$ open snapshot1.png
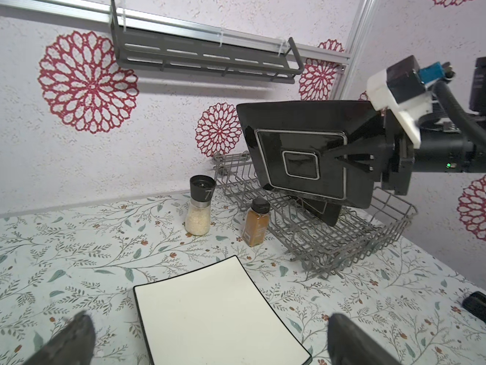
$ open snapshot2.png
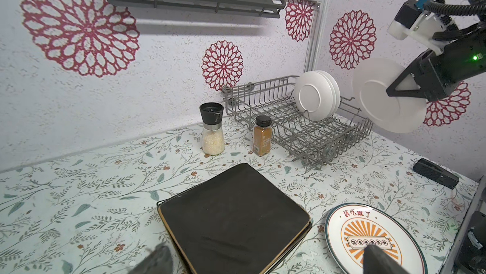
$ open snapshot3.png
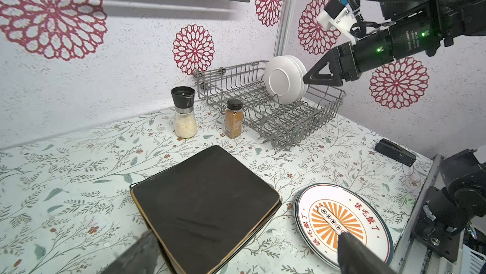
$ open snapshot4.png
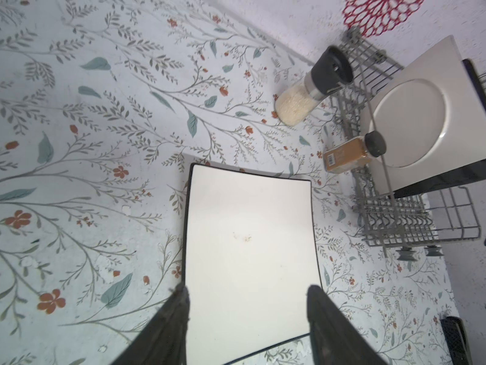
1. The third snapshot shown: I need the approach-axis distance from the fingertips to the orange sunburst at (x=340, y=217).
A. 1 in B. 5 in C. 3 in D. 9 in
D.
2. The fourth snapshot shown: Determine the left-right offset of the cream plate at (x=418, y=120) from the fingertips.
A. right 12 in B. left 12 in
A.
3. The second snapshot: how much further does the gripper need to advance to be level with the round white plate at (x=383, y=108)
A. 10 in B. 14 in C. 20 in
B.
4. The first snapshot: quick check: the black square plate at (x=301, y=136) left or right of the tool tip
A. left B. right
B.
